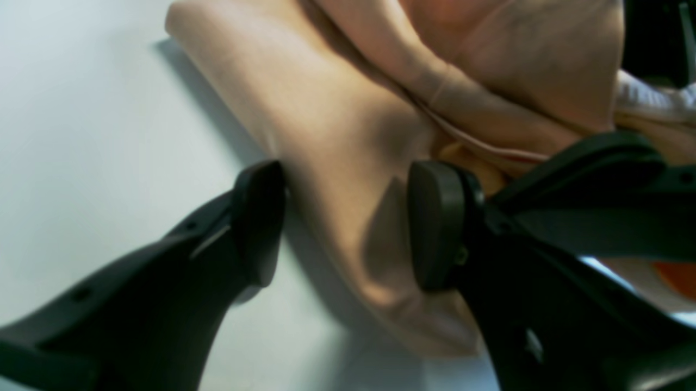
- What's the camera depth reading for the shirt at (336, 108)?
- About 11.4cm
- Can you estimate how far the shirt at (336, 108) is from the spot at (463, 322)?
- About 8.9cm
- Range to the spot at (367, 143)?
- About 11.2cm
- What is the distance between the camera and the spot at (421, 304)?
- About 9.8cm
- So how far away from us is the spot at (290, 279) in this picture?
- About 11.1cm
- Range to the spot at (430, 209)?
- About 8.5cm
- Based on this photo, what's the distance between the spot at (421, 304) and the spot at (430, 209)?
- About 3.4cm
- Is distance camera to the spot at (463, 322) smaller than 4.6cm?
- Nope
